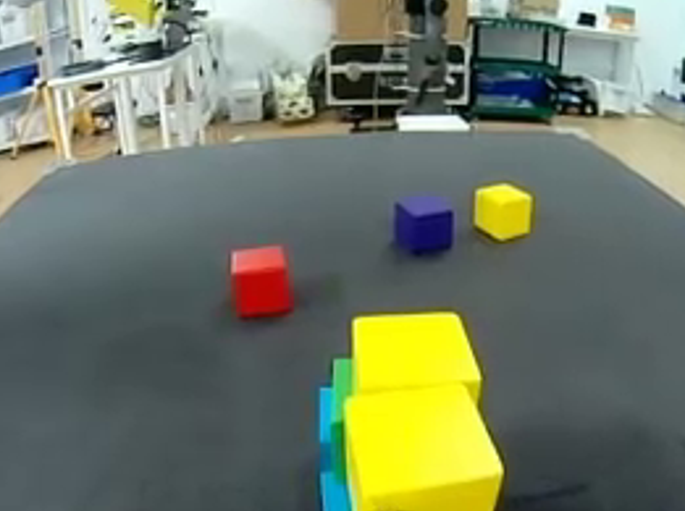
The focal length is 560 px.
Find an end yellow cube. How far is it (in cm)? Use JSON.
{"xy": [413, 349], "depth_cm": 14.3}
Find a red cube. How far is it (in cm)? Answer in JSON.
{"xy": [263, 265], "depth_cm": 30.3}
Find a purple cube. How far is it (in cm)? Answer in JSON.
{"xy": [421, 218], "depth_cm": 36.6}
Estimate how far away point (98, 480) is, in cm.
20.5
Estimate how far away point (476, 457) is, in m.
0.11
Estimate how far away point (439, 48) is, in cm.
231.8
